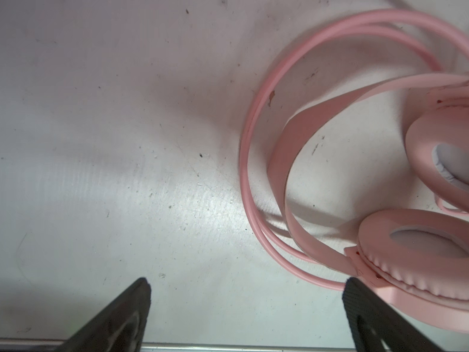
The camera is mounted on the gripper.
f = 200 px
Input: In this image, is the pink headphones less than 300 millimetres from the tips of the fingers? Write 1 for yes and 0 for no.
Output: 1
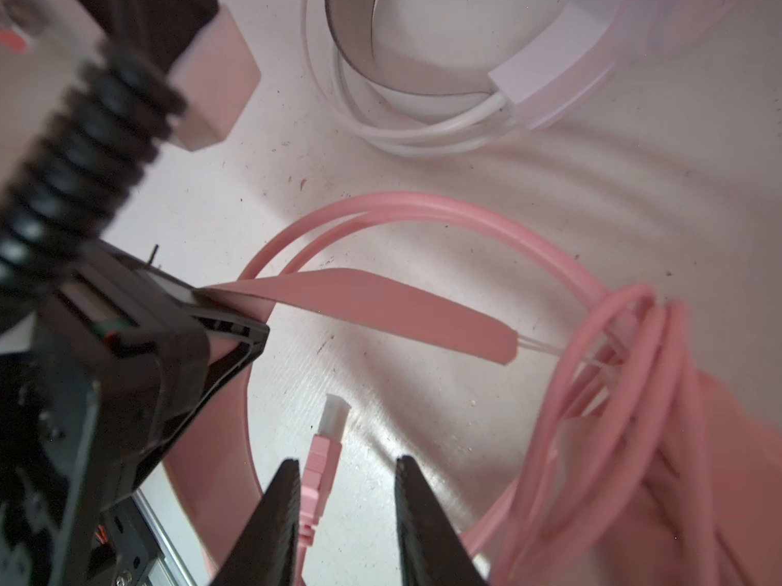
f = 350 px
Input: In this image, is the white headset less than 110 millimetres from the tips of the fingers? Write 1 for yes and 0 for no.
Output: 0
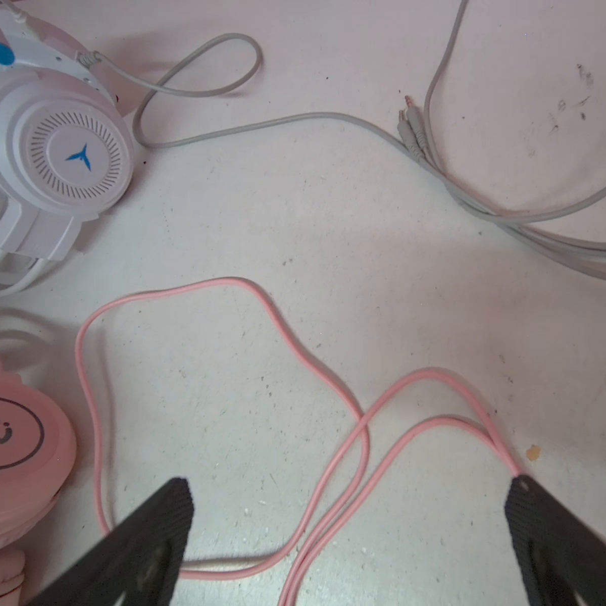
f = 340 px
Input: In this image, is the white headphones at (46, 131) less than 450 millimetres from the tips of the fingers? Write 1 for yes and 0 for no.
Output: 1
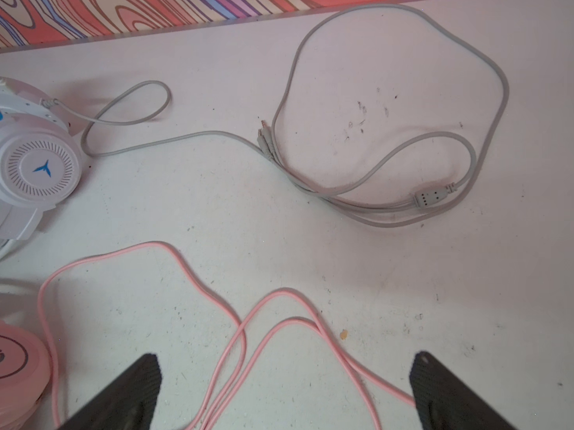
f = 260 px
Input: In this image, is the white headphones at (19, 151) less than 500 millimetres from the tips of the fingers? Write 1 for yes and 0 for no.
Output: 1
